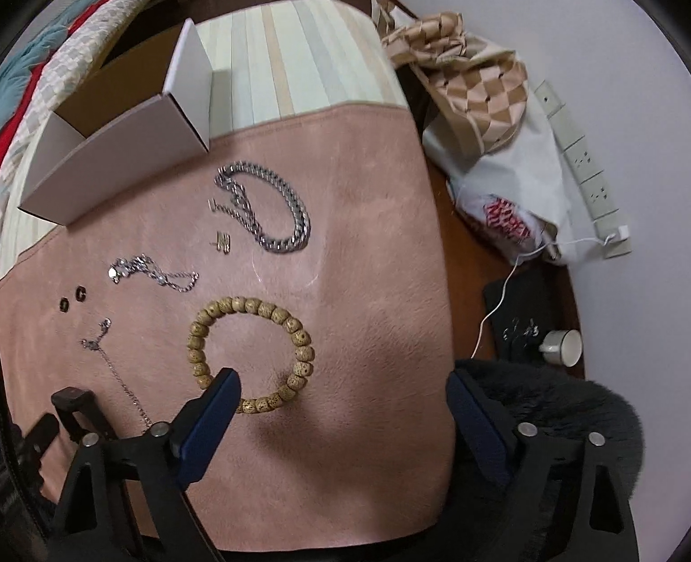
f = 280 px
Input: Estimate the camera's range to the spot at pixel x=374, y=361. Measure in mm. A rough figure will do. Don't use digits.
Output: one hundred fifty-eight millimetres
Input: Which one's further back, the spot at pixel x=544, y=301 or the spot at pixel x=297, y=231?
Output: the spot at pixel x=544, y=301
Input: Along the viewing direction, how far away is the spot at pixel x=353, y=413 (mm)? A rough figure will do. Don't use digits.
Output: one hundred fifty-three millimetres
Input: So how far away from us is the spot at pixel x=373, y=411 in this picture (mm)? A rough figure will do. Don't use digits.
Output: one hundred fifty-four millimetres
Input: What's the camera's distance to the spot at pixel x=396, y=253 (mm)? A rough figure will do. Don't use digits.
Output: one hundred sixty-nine millimetres
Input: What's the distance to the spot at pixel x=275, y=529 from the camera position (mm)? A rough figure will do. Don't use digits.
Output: one hundred thirty-five millimetres
